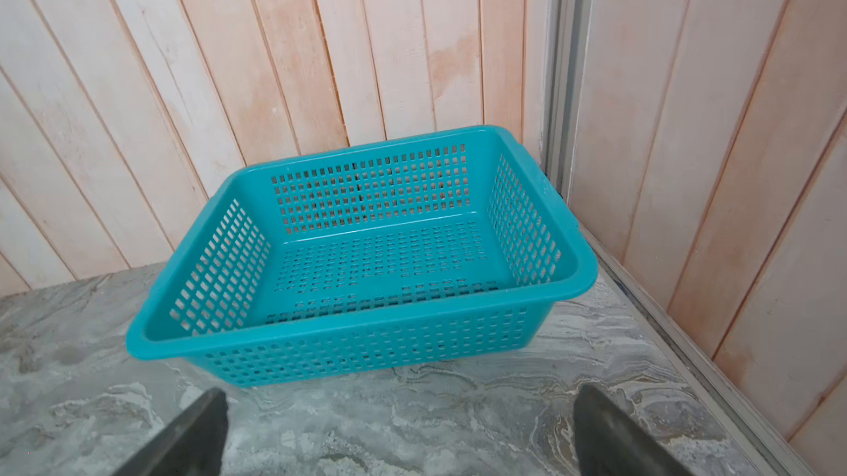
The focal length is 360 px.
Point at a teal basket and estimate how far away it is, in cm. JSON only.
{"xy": [393, 253], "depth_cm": 44.3}
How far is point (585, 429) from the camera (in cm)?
9.0
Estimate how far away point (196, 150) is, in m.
0.46
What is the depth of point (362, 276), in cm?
42.0
